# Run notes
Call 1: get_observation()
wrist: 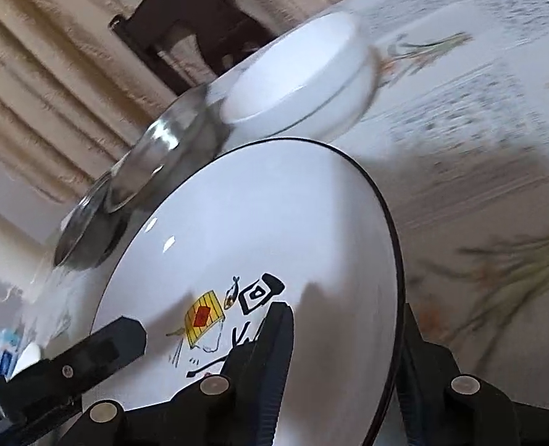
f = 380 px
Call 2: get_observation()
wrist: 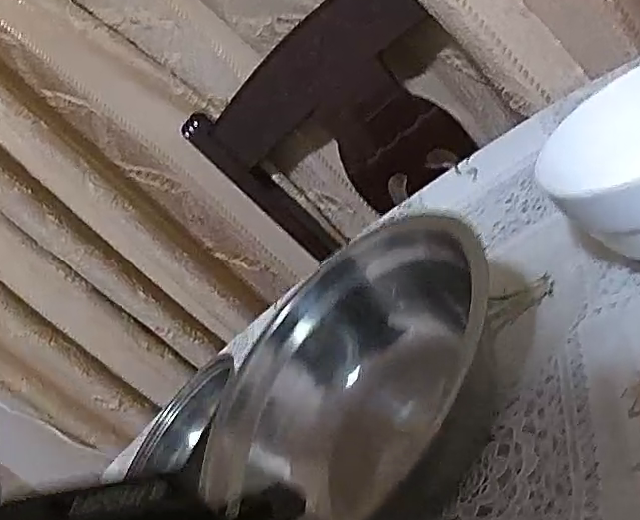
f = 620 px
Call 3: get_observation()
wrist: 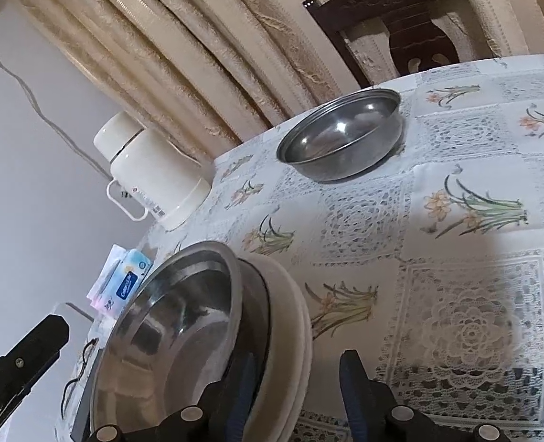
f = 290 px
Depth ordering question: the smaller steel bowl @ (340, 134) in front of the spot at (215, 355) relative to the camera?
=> No.
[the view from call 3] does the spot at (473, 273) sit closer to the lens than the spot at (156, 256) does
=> Yes.
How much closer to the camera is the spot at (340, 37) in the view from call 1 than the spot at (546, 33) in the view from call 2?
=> 29.4 cm.
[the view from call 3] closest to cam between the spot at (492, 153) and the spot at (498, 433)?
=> The spot at (498, 433).
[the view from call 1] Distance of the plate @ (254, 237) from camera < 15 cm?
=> No.
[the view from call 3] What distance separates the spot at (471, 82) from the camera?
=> 30.1 cm.
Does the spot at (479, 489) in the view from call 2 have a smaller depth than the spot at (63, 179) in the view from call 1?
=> Yes.
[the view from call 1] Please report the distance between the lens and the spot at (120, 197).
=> 39.1 cm.
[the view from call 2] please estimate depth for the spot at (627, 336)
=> 19.9 cm.
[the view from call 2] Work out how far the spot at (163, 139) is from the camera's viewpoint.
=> 85.2 cm.
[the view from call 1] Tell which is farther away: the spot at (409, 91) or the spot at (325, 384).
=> The spot at (409, 91).
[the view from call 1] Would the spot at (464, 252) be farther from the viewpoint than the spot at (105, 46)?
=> No.
